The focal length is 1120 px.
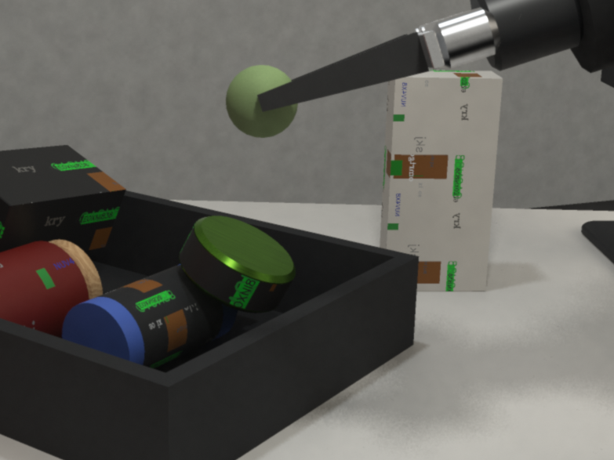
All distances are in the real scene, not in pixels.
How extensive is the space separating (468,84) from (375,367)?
271 millimetres

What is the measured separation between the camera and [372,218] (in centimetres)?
123.9

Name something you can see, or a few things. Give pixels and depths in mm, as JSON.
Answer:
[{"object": "can", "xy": [237, 264], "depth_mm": 804}, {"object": "box", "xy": [441, 175], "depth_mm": 985}, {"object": "bottle", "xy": [150, 320], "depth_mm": 788}, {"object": "jar", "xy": [43, 284], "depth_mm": 809}]

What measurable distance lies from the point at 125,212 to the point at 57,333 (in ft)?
0.73

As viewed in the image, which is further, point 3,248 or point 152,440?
point 3,248

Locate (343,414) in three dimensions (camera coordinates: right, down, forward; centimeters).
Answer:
(2.6, 12.8, 77.6)

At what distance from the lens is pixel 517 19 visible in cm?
58.5

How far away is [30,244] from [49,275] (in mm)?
41

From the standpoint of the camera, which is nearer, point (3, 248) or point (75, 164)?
point (3, 248)

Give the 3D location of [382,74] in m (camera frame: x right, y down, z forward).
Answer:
(0.039, -0.080, 0.577)

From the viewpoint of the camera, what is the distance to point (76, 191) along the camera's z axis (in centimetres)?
89.8

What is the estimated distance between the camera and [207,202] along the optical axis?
1.28 metres

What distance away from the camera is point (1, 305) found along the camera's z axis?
0.78 meters

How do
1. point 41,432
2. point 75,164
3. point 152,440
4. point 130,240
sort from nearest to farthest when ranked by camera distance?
point 152,440
point 41,432
point 75,164
point 130,240

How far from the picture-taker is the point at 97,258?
1.06 m

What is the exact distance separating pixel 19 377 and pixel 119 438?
0.282 feet

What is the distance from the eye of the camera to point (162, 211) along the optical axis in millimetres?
998

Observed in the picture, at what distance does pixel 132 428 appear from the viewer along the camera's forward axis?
66.1 cm
